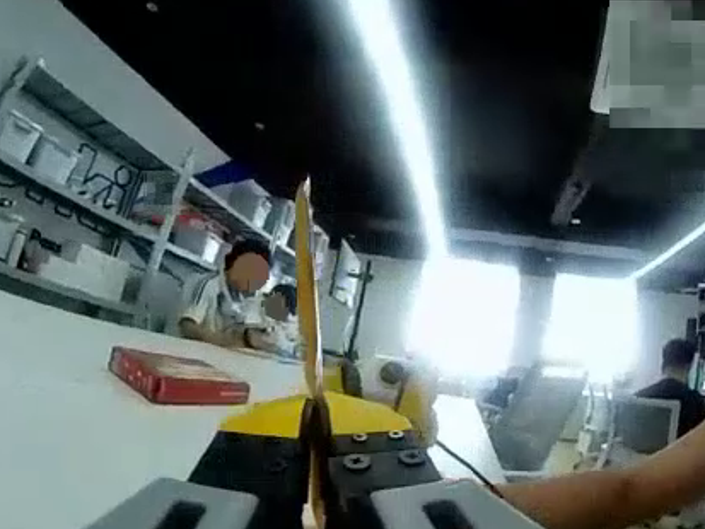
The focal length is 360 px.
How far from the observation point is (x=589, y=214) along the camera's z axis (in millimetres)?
3490

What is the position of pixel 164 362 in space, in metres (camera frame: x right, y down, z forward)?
(-0.352, 0.195, 0.604)

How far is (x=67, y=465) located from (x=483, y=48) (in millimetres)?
2593

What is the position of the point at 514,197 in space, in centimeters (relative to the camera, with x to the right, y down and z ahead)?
(182.0, -71.4, 369.1)

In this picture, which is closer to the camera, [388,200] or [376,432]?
[376,432]

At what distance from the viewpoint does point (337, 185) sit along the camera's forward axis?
14.318ft

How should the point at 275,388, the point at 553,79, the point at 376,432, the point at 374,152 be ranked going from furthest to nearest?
the point at 374,152 > the point at 553,79 > the point at 275,388 > the point at 376,432

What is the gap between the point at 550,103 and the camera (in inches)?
86.88

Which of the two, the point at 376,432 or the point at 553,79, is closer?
the point at 376,432

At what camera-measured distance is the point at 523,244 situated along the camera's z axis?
4.284 meters

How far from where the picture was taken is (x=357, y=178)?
4131 millimetres

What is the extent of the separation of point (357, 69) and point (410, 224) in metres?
2.900

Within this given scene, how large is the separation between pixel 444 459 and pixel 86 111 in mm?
2739

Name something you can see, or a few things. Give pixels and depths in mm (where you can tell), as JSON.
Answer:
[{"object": "thin yellow coffee pouch", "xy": [304, 302]}, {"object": "red box", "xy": [178, 376], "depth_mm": 541}]

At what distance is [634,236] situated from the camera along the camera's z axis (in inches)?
142.36

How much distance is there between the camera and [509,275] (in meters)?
4.699

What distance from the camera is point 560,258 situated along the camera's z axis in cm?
446.6

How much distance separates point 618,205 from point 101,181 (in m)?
5.086
